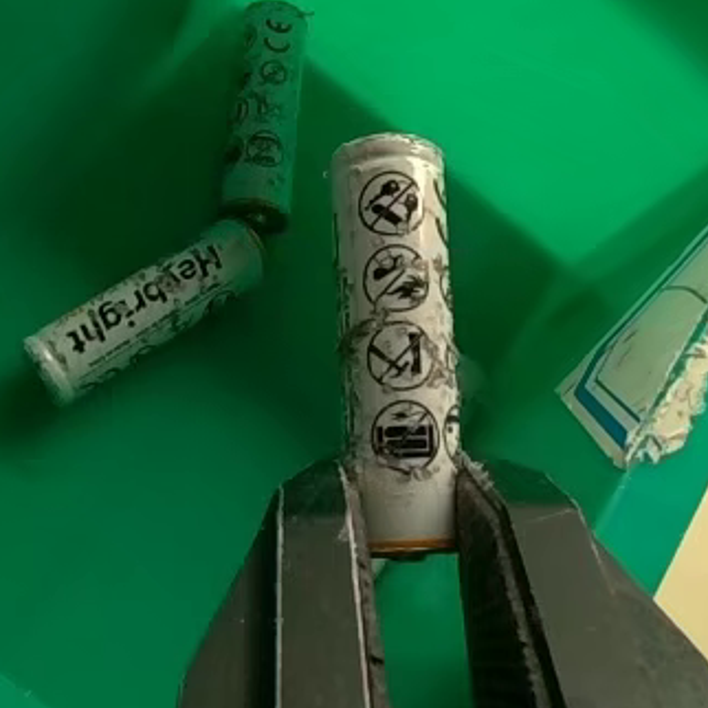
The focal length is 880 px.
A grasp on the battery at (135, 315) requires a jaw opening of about 1.4 cm.
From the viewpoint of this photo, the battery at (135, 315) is 16.2 cm away.
